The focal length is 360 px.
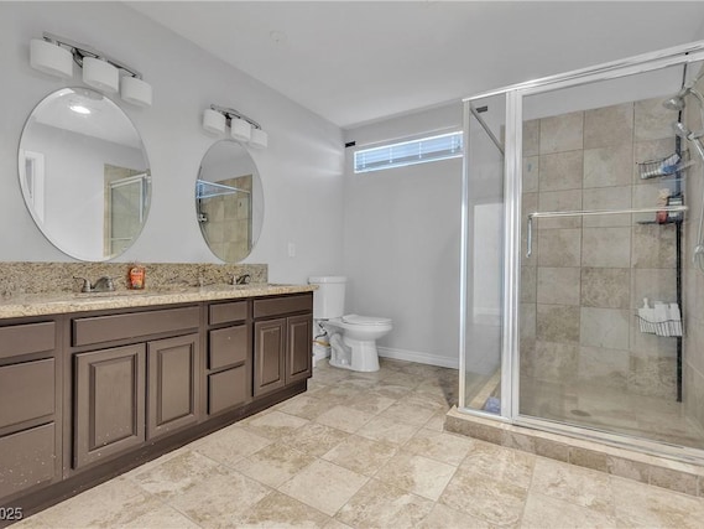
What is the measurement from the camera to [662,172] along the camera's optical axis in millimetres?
2410

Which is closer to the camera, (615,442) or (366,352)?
(615,442)

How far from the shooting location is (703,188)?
2.03m

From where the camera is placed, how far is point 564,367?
280 cm

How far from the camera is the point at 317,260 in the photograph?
364cm

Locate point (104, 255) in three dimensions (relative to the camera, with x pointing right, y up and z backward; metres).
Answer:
(-1.38, 0.05, -2.01)

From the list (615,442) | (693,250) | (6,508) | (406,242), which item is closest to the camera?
(6,508)

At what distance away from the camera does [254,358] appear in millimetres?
2299

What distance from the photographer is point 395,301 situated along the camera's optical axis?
12.3 feet

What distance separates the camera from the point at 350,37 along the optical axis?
94.4 inches

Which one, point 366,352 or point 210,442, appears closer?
point 210,442

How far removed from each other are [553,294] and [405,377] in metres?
1.39

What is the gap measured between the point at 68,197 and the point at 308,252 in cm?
196

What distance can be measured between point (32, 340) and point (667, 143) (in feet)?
11.9

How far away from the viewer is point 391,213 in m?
3.76

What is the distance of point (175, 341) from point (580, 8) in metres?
2.92

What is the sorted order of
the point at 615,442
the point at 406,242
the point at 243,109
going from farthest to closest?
the point at 406,242 → the point at 243,109 → the point at 615,442

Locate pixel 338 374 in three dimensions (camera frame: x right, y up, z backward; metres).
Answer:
(-0.12, -0.98, -3.23)

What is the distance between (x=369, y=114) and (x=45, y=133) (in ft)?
8.64

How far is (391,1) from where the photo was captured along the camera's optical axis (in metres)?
2.07

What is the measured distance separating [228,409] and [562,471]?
5.85 ft

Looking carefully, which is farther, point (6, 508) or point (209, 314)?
point (209, 314)

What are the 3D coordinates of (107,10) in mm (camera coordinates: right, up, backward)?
(-1376, 1423, -2023)
